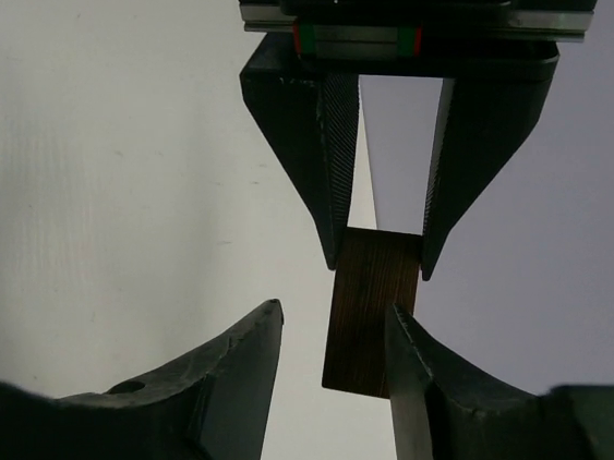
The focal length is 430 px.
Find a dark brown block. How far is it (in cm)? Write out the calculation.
Pixel: (377, 265)
Endpoints: (362, 393), (382, 231)
Span in the image = sqrt((382 - 362)**2 + (393 - 231)**2) = 163 px
True span ~ 5.9 cm
Depth = focal length * true span / span in the image = 430 * 5.9 / 163 = 15.6 cm
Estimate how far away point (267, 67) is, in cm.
11.0
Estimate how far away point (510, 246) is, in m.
0.612
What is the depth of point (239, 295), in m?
0.463
